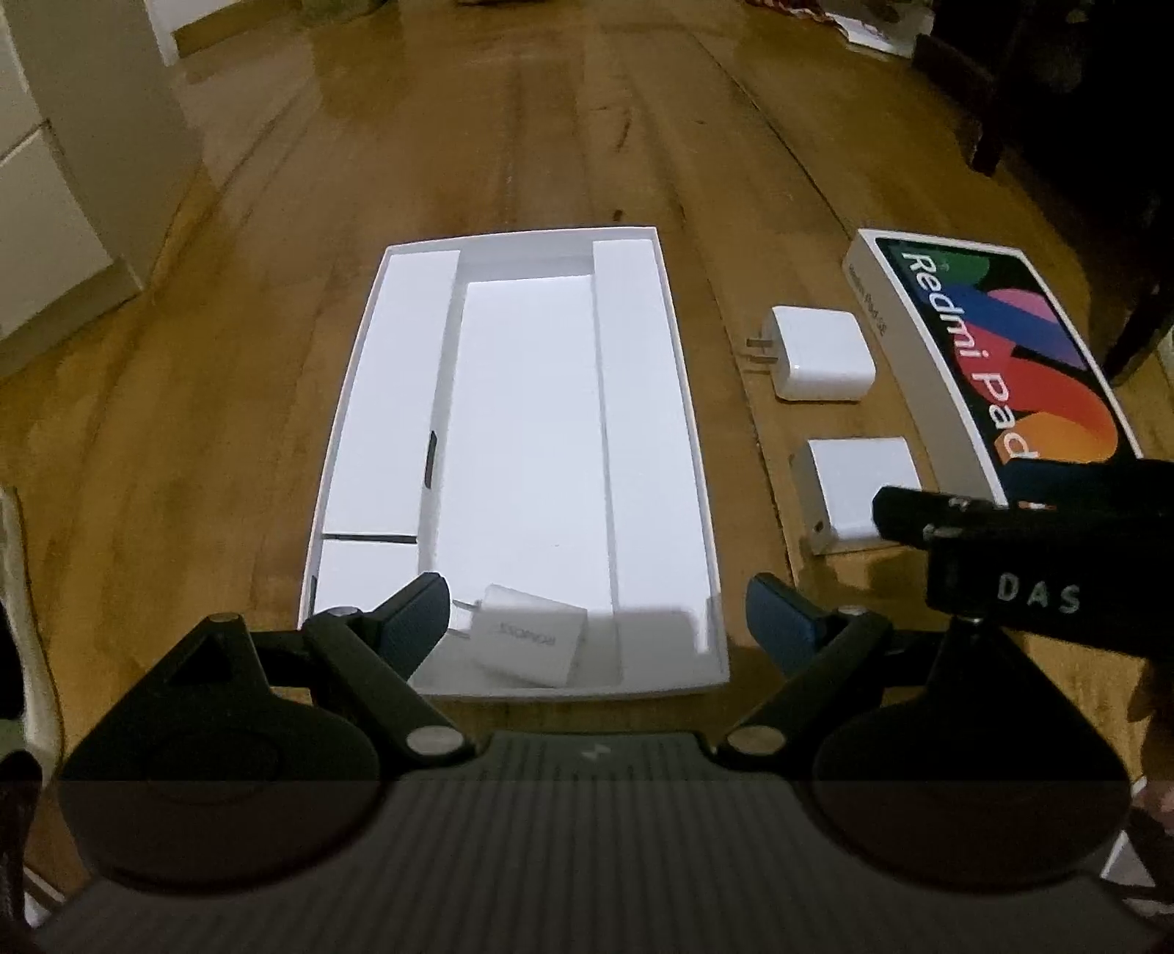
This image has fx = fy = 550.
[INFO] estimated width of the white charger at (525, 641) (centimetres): 4.3
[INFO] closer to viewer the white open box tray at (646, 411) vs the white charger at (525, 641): white charger
